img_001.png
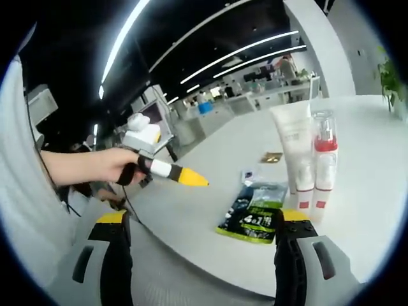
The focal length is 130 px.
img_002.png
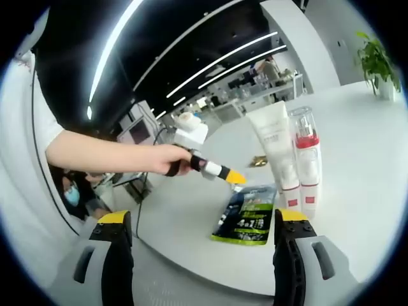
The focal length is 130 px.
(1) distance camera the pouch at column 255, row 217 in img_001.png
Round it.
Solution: Close to 23 centimetres.
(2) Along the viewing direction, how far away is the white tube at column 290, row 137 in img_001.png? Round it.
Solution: 16 centimetres from the camera.
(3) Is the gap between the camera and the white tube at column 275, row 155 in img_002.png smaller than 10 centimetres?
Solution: nope
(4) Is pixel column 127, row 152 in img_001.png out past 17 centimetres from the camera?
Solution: yep
